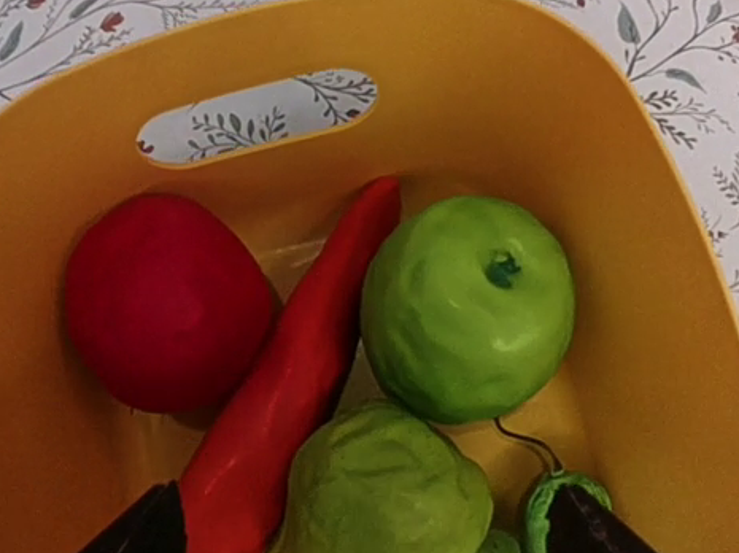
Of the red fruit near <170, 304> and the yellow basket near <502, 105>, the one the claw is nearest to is the red fruit.
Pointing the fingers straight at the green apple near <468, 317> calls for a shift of 2.9 cm right and 0.1 cm up.
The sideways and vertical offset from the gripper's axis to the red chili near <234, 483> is 4.5 cm left and 6.0 cm down.
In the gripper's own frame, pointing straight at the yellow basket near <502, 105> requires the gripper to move up.
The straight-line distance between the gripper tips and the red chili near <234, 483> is 9.3 cm.
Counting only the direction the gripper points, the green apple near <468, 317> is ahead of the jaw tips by 6.8 cm.
